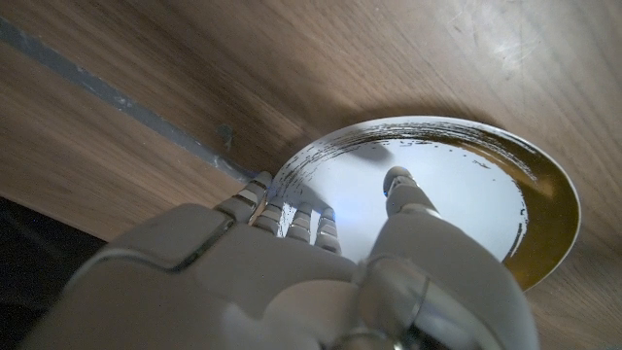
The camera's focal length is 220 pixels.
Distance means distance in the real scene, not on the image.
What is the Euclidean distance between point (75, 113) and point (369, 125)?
202 millimeters.

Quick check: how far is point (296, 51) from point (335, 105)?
36 millimeters.

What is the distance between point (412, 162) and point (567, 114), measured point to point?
92 millimeters.

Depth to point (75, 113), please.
150 millimeters.

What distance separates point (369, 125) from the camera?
135 millimeters.

